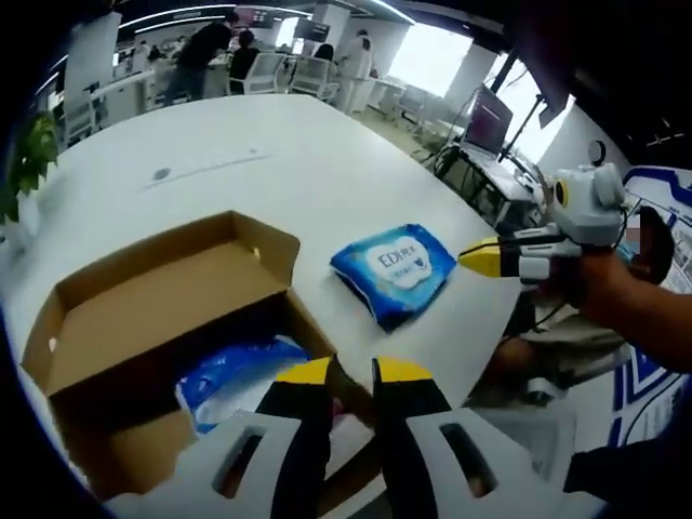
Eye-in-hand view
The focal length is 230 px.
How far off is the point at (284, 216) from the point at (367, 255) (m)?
The actual distance between the point at (367, 255) and the point at (284, 216) is close to 0.147 metres.
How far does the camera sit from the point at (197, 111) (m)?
The point at (197, 111) lies at roughly 0.517 metres from the camera.
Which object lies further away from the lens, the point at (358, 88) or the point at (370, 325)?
Of the point at (358, 88) and the point at (370, 325), the one with the larger depth is the point at (358, 88).
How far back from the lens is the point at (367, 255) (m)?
The camera is separated from the point at (367, 255) by 0.292 metres.
